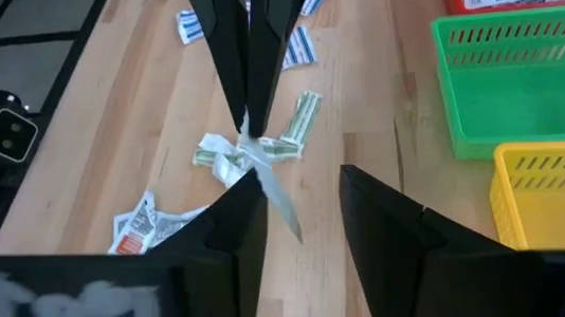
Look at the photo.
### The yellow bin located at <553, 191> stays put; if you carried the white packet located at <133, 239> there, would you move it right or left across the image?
right

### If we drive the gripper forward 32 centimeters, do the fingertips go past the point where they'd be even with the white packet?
yes

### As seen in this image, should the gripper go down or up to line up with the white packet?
down

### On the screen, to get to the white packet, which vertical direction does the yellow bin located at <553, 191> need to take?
down

